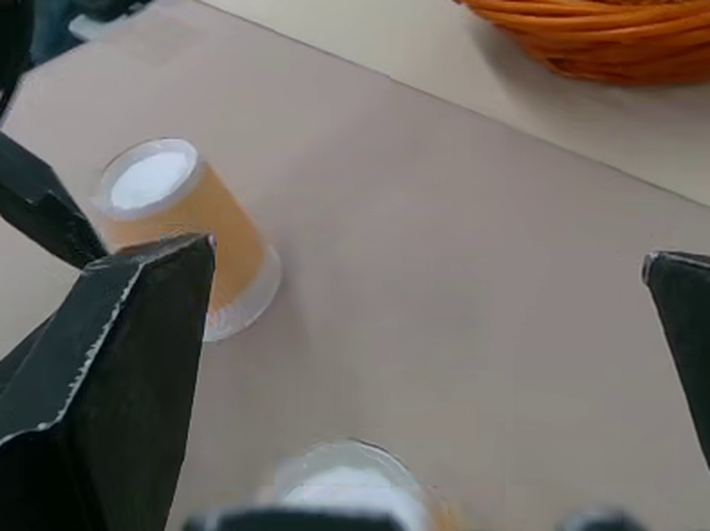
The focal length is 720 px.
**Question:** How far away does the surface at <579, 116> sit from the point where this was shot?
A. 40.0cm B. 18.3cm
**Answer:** A.

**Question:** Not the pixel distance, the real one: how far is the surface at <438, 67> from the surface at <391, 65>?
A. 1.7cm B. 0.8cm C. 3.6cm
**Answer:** C.

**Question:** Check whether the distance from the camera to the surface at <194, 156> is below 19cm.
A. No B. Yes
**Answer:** A.

